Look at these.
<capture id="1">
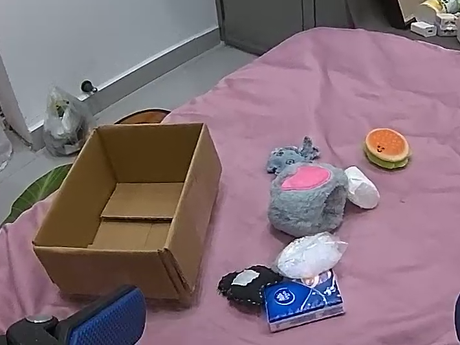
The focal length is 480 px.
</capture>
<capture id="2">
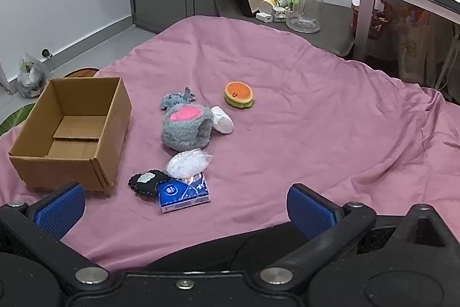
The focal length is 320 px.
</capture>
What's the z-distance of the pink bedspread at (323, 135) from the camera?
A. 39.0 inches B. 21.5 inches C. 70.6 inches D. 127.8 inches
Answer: B
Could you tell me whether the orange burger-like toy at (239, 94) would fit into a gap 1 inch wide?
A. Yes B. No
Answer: B
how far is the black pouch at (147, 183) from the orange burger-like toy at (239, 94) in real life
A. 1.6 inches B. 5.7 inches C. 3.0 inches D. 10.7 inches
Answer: D
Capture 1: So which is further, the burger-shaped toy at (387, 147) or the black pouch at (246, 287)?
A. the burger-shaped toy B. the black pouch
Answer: A
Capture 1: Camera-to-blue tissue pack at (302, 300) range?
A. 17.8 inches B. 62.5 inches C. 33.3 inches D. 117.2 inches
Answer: A
